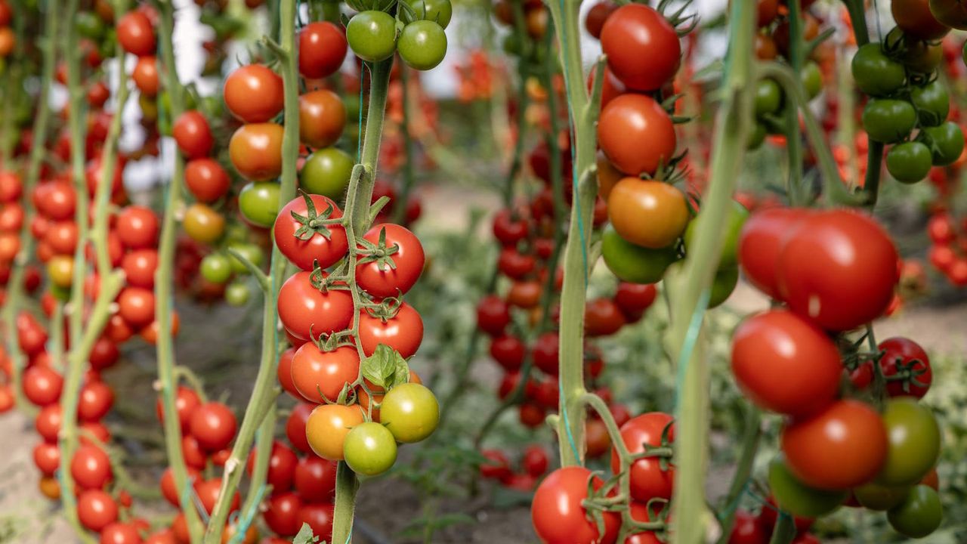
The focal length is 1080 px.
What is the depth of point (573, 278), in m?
0.773
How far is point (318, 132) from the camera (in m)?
0.936
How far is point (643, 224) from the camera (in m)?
0.699
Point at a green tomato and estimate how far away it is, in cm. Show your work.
Pixel: (909, 443)
Edge pixels: (905, 485), (912, 398)
Apparent span = √((912 - 905)² + (485 - 398)²) = 87 px
Actual span ≈ 4.7 cm
Depth = focal length × actual span / apparent span = 1080 × 4.7 / 87 = 58.3 cm
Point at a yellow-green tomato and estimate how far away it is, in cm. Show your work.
Pixel: (410, 412)
Edge pixels: (386, 395), (435, 429)
Apparent span = √((435 - 386)² + (429 - 395)²) = 60 px
Actual span ≈ 4.1 cm
Depth = focal length × actual span / apparent span = 1080 × 4.1 / 60 = 73.8 cm
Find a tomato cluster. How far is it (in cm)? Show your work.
Pixel: (819, 365)
Edge pixels: (790, 208), (897, 530)
Apparent span = √((897 - 790)² + (530 - 208)²) = 339 px
Actual span ≈ 17.8 cm
Depth = focal length × actual span / apparent span = 1080 × 17.8 / 339 = 56.7 cm
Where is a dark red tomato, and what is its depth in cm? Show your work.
Pixel: (838, 270)
Edge pixels: (777, 281), (897, 258)
Apparent span = √((897 - 777)² + (281 - 258)²) = 122 px
Actual span ≈ 6.3 cm
Depth = focal length × actual span / apparent span = 1080 × 6.3 / 122 = 55.8 cm
